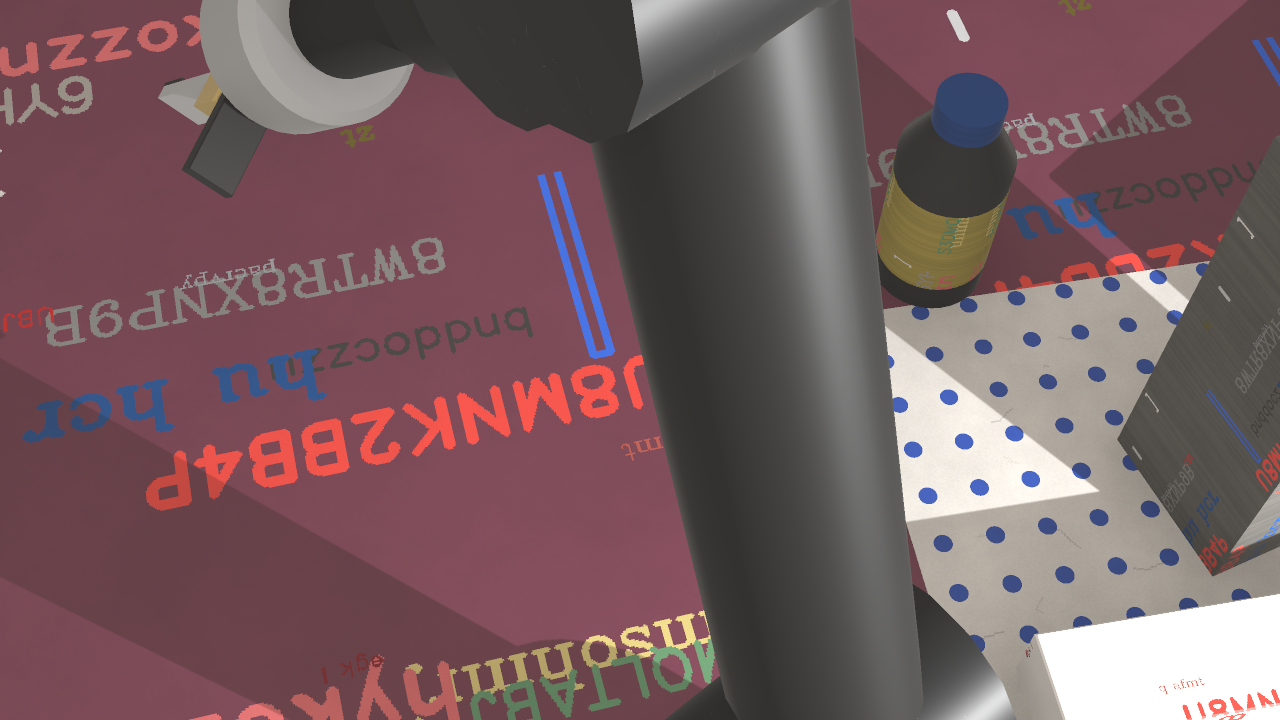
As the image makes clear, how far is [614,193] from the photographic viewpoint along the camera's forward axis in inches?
13.83

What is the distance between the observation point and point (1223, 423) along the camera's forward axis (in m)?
0.664

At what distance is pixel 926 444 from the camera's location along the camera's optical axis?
745mm

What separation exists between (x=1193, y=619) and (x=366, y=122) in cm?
45.0

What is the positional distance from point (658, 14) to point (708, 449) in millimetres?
136

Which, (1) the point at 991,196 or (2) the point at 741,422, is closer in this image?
(2) the point at 741,422

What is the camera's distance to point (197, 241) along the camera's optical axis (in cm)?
79.6

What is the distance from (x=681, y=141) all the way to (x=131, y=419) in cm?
48.1

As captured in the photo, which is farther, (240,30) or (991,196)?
(991,196)

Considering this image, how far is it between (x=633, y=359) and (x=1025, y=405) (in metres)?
0.177

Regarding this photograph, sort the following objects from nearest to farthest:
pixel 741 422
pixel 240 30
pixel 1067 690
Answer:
pixel 741 422
pixel 240 30
pixel 1067 690

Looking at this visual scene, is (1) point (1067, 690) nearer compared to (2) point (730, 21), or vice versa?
(2) point (730, 21)

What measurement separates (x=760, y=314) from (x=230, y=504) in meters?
0.422

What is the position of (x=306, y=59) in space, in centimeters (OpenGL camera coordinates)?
(-11.4, 10.2, -57.7)

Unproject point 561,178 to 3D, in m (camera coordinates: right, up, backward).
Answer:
(-0.038, 0.088, -0.821)

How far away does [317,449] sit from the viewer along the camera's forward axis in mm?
737

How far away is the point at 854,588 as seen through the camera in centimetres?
42.4

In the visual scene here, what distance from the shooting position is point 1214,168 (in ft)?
2.734

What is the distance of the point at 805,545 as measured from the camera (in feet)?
1.338

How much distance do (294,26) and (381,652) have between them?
0.260 m

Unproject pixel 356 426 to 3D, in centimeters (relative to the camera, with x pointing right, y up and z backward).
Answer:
(-12.5, -2.9, -74.4)

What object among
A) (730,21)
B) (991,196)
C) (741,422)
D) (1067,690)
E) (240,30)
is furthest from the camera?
(991,196)

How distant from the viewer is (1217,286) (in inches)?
25.03
